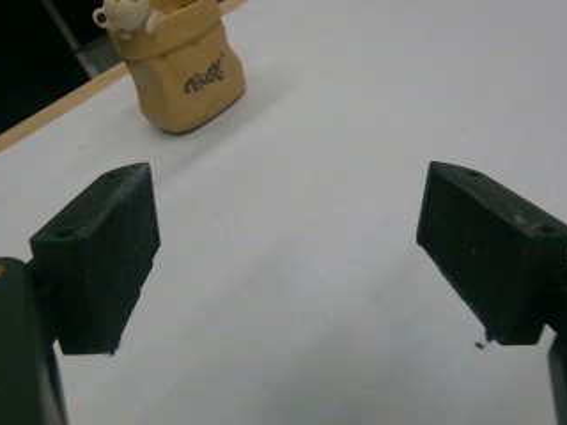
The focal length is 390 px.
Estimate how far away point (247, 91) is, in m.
0.31
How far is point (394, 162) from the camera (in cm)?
21.3
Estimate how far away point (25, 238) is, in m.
0.26
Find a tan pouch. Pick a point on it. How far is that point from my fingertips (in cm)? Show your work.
Where the fingertips would meet: pixel (286, 196), depth ≈ 10.8 cm
Tan pouch: pixel (181, 61), depth ≈ 25.8 cm
Forward = object depth - fingertip depth = 25.8 - 10.8 = 15.0 cm
Right of the fingertips ≈ -6.4 cm
Down from the fingertips ≈ -9.7 cm
Straight-line distance = sqrt(forward^2 + right^2 + down^2) = sqrt(15.0^2 + (-6.4)^2 + (-9.7)^2) = 19.0 cm
